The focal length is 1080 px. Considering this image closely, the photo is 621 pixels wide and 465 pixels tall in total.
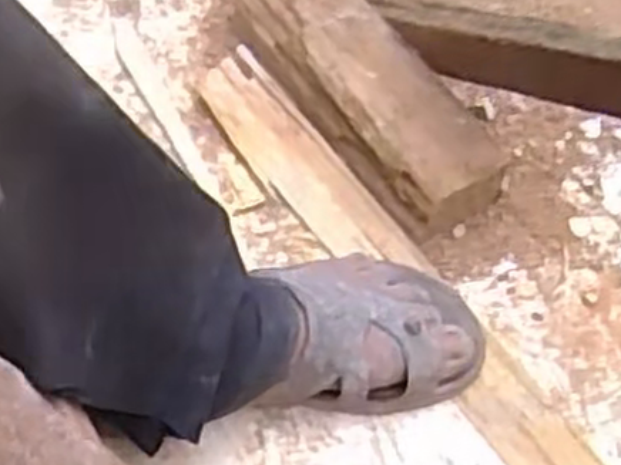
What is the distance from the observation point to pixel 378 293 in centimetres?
66.5

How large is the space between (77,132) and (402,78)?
0.380 meters

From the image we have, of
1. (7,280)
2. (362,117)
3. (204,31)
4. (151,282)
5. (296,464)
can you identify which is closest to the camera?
(7,280)

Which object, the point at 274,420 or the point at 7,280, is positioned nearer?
the point at 7,280

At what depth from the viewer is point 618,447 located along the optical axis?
0.691 meters

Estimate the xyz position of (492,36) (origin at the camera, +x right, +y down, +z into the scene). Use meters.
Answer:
(0.113, -0.122, 0.692)

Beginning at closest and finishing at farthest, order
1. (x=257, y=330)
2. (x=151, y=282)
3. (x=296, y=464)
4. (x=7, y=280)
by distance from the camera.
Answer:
(x=7, y=280) < (x=151, y=282) < (x=257, y=330) < (x=296, y=464)

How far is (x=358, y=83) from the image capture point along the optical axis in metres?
0.737

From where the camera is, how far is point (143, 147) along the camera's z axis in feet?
1.439

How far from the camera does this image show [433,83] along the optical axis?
29.86 inches

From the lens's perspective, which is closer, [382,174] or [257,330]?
[257,330]

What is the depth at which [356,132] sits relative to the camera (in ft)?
2.421

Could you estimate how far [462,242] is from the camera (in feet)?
2.443

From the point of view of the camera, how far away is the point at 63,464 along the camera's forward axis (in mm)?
327

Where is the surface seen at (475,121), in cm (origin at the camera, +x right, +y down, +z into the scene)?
(11.2, -7.6, 75.8)

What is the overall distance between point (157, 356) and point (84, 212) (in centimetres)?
11.8

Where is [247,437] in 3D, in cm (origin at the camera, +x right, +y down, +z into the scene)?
(-4.0, 12.9, 66.8)

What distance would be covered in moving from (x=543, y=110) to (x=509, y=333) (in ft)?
0.594

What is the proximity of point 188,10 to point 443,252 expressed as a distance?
0.272 m

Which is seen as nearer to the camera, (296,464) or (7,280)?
(7,280)

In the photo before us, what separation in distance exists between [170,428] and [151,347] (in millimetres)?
68

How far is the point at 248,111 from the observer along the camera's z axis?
76.7 cm

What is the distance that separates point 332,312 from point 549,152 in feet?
0.812
